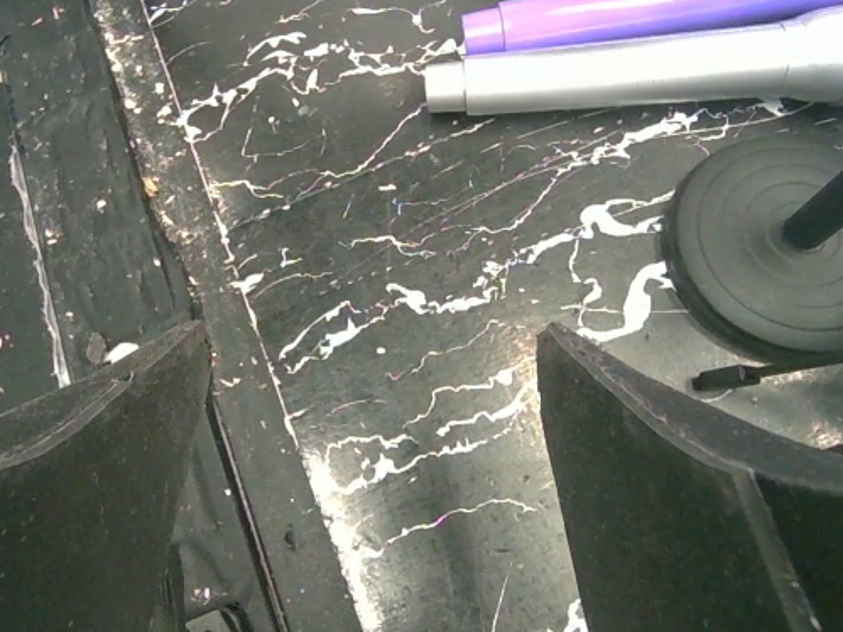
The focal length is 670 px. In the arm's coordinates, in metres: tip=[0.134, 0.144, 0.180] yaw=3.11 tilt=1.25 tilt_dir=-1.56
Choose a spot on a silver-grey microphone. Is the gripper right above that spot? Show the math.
Silver-grey microphone: at (842, 54)
Going straight down, the gripper lands at: (420, 432)
Error right in the image ≈ 0.200 m
Error up in the image ≈ 0.158 m
Image right, in the arm's axes = (cos(yaw), sin(yaw)) = (cos(3.11), sin(3.11)) = (-1.000, 0.032)
Image up, in the arm's axes = (-sin(yaw), cos(yaw)) = (-0.032, -1.000)
Move = error right × image right + error up × image up = 0.200 × (-1.000, 0.032) + 0.158 × (-0.032, -1.000) = (-0.205, -0.152) m
Target = tip + move = (0.134, 0.144) + (-0.205, -0.152) = (-0.071, -0.008) m
Distance to move = √((-0.205)² + (-0.152)²) = 0.255 m
Lined up (within 0.02 m)? 0.255 ≥ 0.02, so no
